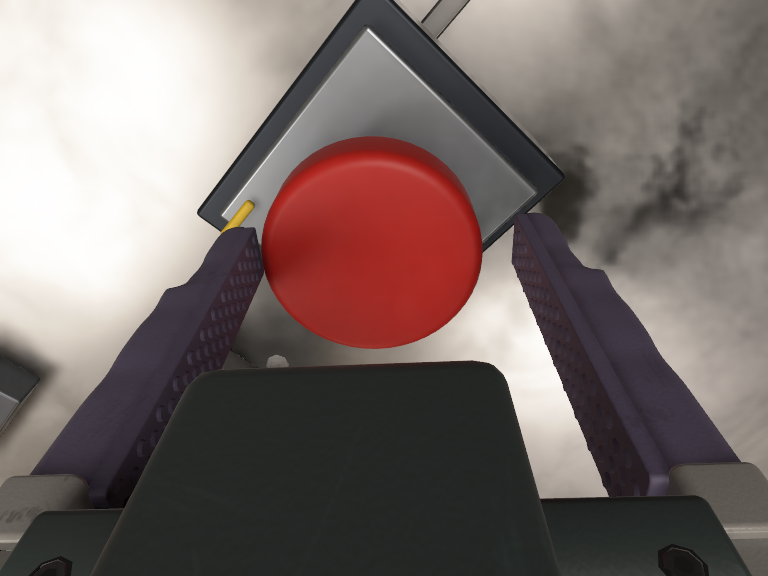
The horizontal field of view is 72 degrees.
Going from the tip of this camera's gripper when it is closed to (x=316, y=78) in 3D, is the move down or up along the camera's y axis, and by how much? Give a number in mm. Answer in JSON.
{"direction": "up", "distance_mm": 60}

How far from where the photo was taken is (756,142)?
0.820 feet

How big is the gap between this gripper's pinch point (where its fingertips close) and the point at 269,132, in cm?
6.6

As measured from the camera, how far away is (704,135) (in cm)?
24.9

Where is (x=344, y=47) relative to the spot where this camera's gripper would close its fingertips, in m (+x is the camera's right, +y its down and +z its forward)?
(-0.014, -0.068, 0.011)

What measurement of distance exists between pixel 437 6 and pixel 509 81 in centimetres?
4.6

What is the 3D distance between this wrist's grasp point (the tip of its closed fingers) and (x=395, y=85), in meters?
0.055

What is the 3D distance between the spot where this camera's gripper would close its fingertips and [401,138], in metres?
0.044

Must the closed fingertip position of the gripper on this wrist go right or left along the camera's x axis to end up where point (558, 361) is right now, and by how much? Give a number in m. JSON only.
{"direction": "right", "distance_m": 0.040}

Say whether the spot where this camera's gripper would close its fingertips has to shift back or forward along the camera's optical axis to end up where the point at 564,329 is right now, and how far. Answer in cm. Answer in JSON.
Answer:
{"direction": "back", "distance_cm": 5.5}

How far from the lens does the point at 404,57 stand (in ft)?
0.577

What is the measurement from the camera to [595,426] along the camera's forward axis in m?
0.097

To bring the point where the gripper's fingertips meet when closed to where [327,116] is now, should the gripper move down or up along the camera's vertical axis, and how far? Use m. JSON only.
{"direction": "up", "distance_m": 0.046}

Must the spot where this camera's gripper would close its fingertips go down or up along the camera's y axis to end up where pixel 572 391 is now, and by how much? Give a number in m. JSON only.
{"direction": "down", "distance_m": 0.036}

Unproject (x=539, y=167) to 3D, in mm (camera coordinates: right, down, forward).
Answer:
(59, -46, 200)

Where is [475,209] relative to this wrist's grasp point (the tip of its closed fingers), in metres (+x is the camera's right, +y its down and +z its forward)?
(0.035, -0.016, 0.032)

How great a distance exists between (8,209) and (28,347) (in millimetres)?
93

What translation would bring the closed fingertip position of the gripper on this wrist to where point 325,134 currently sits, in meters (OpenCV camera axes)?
(-0.021, -0.041, 0.018)

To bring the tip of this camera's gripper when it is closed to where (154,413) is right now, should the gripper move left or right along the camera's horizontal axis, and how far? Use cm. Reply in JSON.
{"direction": "left", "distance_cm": 4.2}

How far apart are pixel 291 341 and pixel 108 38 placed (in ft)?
0.582
